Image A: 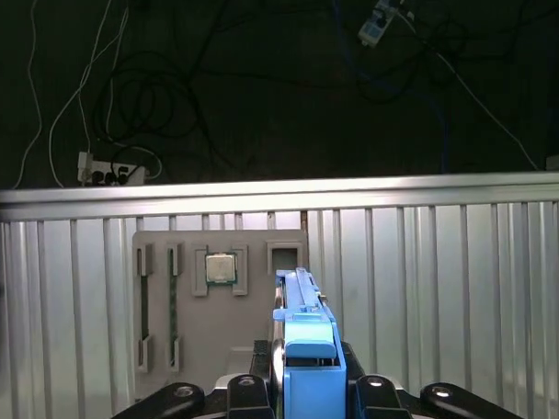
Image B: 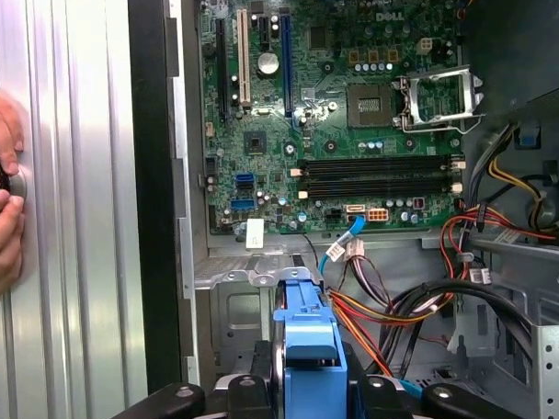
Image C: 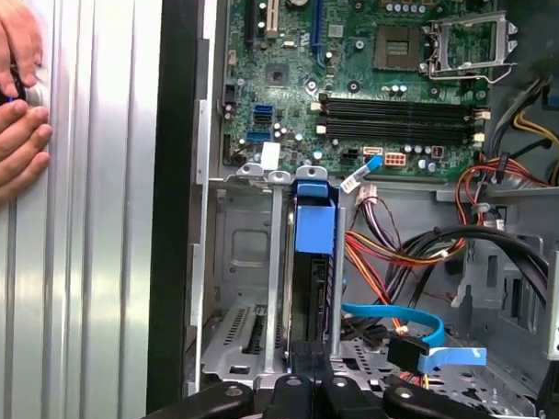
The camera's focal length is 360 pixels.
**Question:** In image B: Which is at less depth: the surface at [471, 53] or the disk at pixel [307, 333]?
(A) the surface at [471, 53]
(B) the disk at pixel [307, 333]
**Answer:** B

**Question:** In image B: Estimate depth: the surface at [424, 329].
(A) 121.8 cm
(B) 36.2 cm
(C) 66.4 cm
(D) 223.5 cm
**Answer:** B

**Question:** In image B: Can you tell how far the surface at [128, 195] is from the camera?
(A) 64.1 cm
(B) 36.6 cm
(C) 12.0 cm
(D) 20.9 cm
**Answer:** B

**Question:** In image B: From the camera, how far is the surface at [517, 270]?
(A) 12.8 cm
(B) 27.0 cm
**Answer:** B

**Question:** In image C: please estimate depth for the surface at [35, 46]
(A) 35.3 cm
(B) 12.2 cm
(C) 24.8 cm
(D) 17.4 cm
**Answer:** A

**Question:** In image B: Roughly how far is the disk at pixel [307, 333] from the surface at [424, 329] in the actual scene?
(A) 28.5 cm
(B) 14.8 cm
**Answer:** A

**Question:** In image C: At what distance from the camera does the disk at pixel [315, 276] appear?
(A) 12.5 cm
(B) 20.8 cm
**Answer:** B

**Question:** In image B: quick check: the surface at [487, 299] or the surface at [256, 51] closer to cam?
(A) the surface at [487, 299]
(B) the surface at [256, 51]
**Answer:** A

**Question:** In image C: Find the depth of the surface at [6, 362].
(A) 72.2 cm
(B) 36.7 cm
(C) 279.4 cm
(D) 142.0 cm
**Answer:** B

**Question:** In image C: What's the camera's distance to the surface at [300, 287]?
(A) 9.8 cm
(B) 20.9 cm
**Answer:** B

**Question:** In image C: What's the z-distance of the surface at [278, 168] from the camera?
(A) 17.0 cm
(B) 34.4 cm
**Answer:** B

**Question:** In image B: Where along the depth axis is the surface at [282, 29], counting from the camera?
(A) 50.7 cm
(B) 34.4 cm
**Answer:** B

